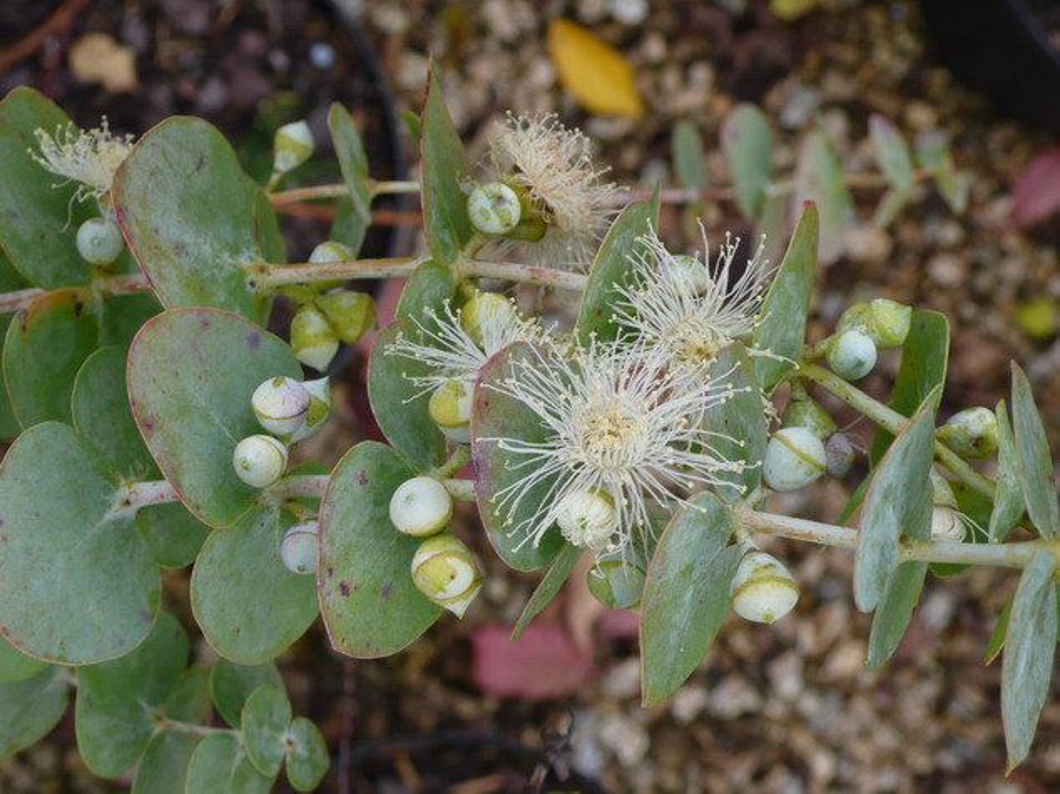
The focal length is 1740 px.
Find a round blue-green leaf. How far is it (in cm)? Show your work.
Pixel: (507, 465)
Opposite edges: (494, 356), (522, 569)
Size in pixels = √((522 - 494)² + (569 - 356)²) = 215 px
Real size ≈ 2.7 cm
Distance from the camera = focal length · real size / size in pixels = 1740 · 2.7 / 215 = 21.9 cm
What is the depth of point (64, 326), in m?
0.25
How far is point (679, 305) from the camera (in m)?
0.24
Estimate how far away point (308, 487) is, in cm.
23.4
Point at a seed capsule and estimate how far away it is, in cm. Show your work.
Pixel: (447, 572)
Opposite edges: (428, 539), (465, 610)
Size in pixels = √((465 - 428)² + (610 - 539)²) = 80 px
Real size ≈ 1.0 cm
Distance from the camera = focal length · real size / size in pixels = 1740 · 1.0 / 80 = 21.8 cm
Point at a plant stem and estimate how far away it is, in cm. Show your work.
Pixel: (908, 545)
Opposite edges: (738, 522), (1029, 559)
Size in pixels = √((1029 - 738)² + (559 - 522)²) = 293 px
Real size ≈ 3.6 cm
Distance from the camera = focal length · real size / size in pixels = 1740 · 3.6 / 293 = 21.4 cm
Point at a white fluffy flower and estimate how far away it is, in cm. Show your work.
Pixel: (611, 440)
Opposite edges: (480, 440), (721, 433)
Size in pixels = √((721 - 480)² + (440 - 433)²) = 241 px
Real size ≈ 3.2 cm
Distance from the camera = focal length · real size / size in pixels = 1740 · 3.2 / 241 = 23.1 cm
